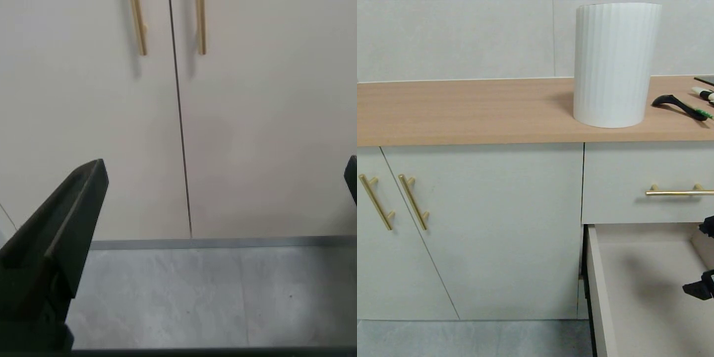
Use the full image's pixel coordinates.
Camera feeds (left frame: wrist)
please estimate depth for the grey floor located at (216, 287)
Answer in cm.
78.0 cm.
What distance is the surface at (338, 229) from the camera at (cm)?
71.8 cm.
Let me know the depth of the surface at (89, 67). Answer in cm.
49.1 cm.
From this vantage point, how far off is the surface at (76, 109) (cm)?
54.2 cm.
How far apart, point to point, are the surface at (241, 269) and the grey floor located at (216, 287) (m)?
0.081 m.
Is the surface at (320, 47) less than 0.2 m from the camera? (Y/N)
N.
